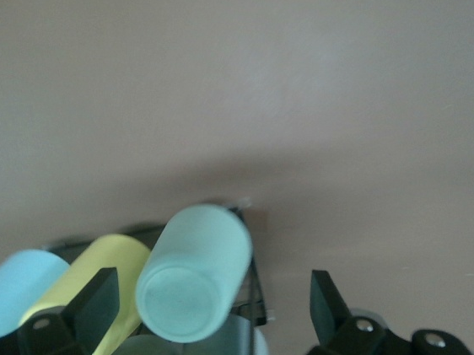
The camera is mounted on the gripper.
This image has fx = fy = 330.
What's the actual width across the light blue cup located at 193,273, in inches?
approx. 2.5 in

